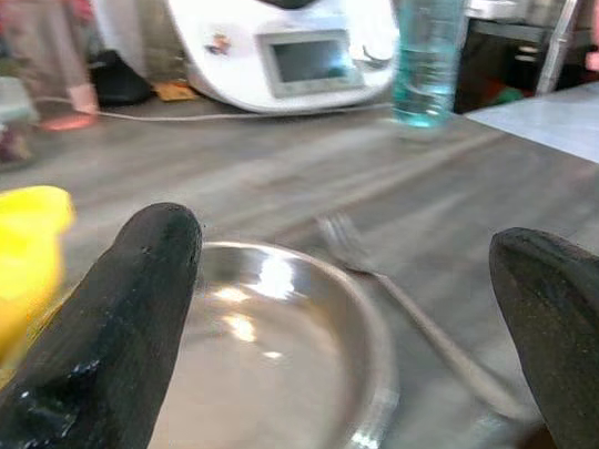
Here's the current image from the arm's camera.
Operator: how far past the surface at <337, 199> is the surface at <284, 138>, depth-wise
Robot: About 12.4 cm
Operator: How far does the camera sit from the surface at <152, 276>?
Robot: About 7.3 cm
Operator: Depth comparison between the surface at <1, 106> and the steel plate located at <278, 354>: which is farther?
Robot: The surface at <1, 106>
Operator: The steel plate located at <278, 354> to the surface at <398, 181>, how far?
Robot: About 23.4 cm
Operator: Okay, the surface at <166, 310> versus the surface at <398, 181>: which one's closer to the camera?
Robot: The surface at <166, 310>
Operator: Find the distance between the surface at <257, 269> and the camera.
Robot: About 24.4 cm
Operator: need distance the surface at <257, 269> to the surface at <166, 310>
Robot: About 16.4 cm
